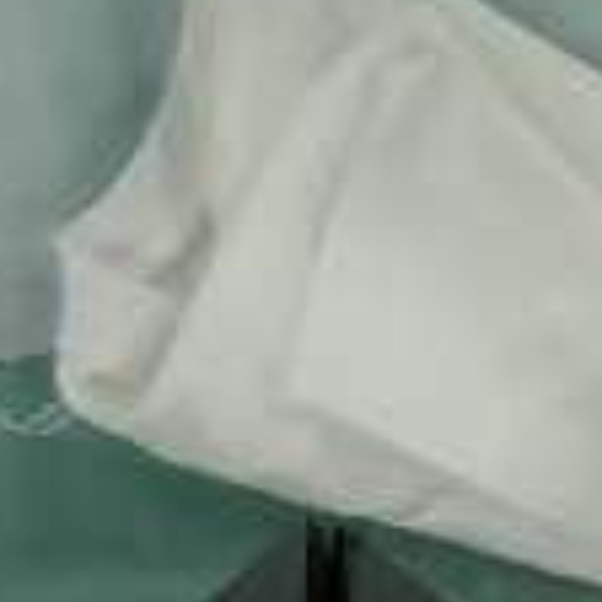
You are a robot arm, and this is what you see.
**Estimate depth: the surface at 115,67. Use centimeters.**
The camera is 39.7 centimeters from the surface at 115,67.

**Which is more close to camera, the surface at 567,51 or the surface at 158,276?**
The surface at 158,276, I think.

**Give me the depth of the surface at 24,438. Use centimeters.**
37.5 centimeters or so.

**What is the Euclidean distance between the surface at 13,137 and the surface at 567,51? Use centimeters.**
That's roughly 20.9 centimeters.

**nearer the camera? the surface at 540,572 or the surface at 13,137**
The surface at 13,137 sits closer.

